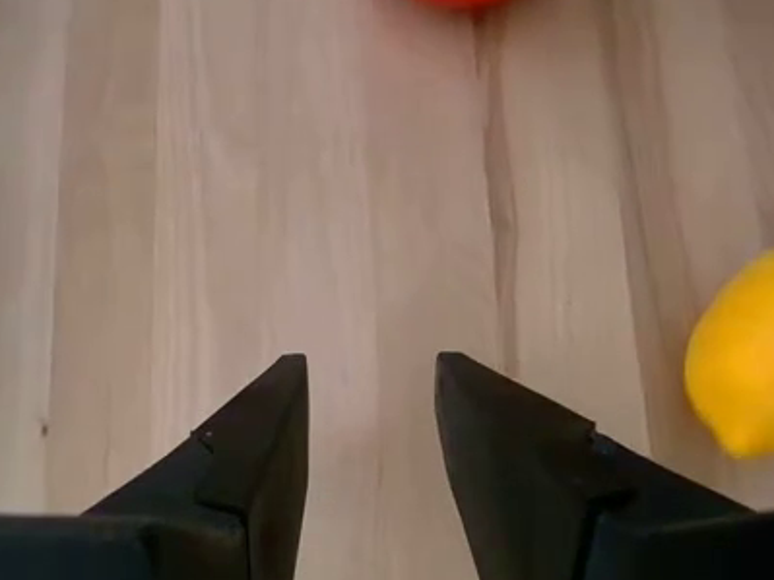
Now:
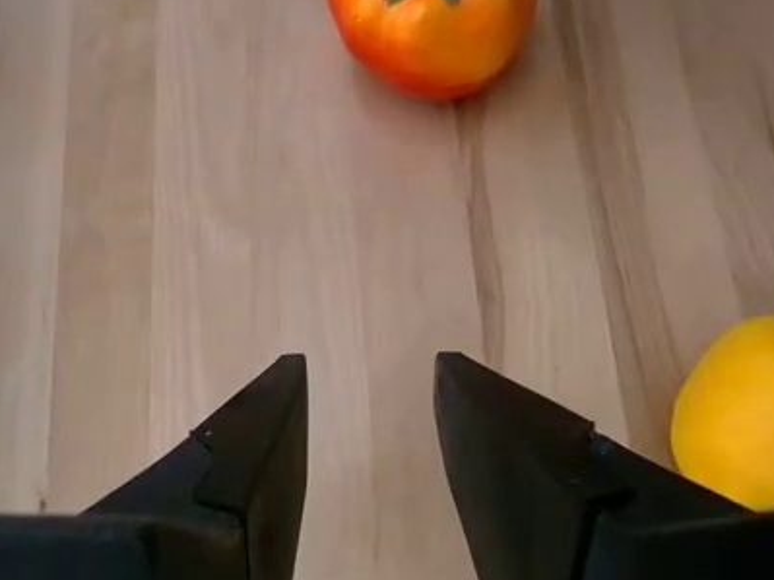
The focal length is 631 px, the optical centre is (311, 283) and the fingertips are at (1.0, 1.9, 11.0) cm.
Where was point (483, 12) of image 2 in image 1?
out of view
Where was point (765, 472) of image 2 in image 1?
out of view
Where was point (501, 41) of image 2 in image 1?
out of view
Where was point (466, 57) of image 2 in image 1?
out of view
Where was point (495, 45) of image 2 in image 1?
out of view
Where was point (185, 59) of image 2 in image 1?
out of view
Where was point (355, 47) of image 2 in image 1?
out of view
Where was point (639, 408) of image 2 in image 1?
[652, 343]
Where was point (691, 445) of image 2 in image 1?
[706, 377]
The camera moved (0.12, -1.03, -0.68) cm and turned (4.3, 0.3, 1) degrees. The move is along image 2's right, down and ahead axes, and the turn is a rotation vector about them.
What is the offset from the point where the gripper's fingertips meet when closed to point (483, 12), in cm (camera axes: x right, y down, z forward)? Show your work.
Same point in image 1: out of view, so can't triangulate
Estimated depth ≈ 22.3 cm
Right of the camera = (x − centre x) × depth / focal length = (483 − 311) × 22.3 / 631 = 6.1 cm
Down from the camera = (y − centre y) × depth / focal length = (12 − 283) × 22.3 / 631 = -9.6 cm
Offset = (right, down, depth) − fingertips = (6.1, -9.6, 22.3) − (1.0, 1.9, 11.0) = (5.1, -11.5, 11.3) cm
Between the fingers? no
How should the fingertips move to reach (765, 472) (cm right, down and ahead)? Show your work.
Same point in image 1: out of view, so can't triangulate
Estimated depth ≈ 17.9 cm
Right of the camera ≈ 13.1 cm
Down from the camera ≈ 5.5 cm
Offset = (right, down, depth) − fingertips = (13.1, 5.5, 17.9) − (1.0, 1.9, 11.0) = (12.1, 3.6, 6.9) cm
Between the fingers? no
